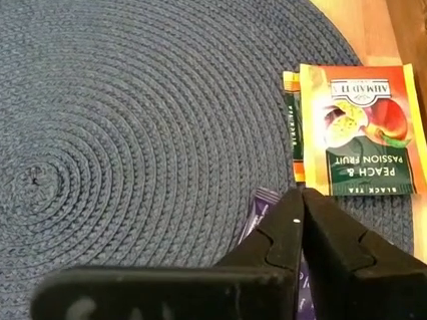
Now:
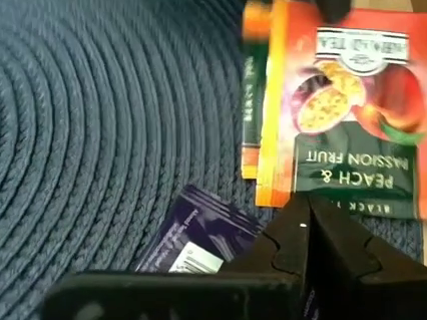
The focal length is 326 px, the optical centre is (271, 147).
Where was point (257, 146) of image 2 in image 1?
[300, 161]
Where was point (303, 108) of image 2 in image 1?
[329, 131]
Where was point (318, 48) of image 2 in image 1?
[333, 93]
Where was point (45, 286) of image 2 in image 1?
[183, 255]
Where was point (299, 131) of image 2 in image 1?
[328, 146]
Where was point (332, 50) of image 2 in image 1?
[342, 93]
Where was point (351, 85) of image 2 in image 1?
[357, 113]
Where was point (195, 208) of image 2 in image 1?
[267, 203]
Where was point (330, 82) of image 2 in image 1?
[343, 113]
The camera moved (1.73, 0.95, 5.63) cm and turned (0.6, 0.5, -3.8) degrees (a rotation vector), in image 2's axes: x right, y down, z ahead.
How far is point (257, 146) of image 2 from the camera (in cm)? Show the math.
Same point in image 1: (300, 161)
Lens distortion: small
Corrected for the turn = (300, 161) rotated by (-0.6, -0.5, 3.8) degrees = (296, 166)
Shift in x = 296 - 257 = 39 px
Pixels from centre = 296 - 271 = 25 px
Depth = (focal length * move right - pixels from centre * move ahead) / shift = (326 * 1.73 - 25 * 5.63) / 39 = (563.98 - 140.75) / 39 = 423.23 / 39 = 10.9 cm
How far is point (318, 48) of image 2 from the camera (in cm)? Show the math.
Same point in image 1: (333, 93)
Lens distortion: small
Corrected for the turn = (333, 93) rotated by (-0.6, -0.5, 3.8) degrees = (333, 101)
Shift in y = 101 - 48 = 53 px
Pixels from centre = 101 - 147 = -46 px
Depth = (focal length * move down - pixels from centre * move ahead) / shift = (326 * 0.95 - (-46) * 5.63) / 53 = (309.7 - (-258.98)) / 53 = 568.68 / 53 = 10.7 cm
